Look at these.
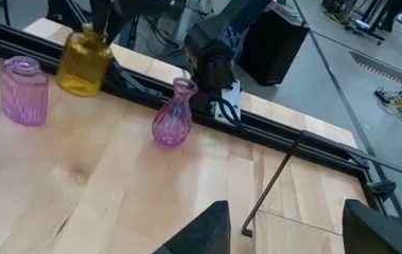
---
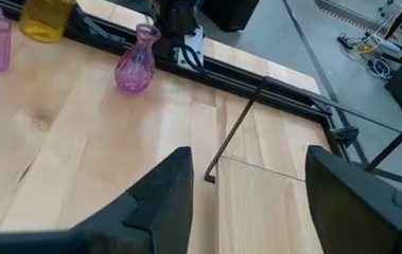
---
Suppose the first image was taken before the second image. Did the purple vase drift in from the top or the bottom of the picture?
The bottom.
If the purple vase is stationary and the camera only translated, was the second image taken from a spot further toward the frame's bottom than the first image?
Yes.
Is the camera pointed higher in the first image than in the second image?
Yes.
